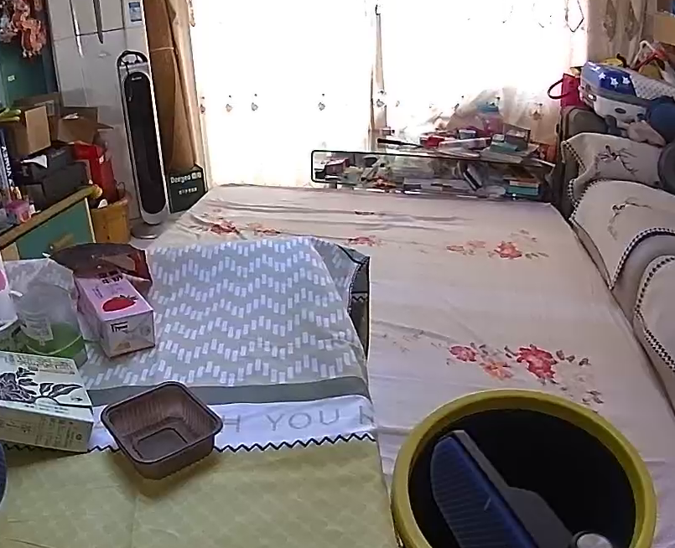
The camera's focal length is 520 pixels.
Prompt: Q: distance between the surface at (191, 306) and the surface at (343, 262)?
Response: 0.7 feet.

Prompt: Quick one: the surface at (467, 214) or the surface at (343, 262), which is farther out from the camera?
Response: The surface at (467, 214).

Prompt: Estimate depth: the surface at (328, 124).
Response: 9.3 feet.

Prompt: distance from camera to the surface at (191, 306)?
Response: 1.7 feet.

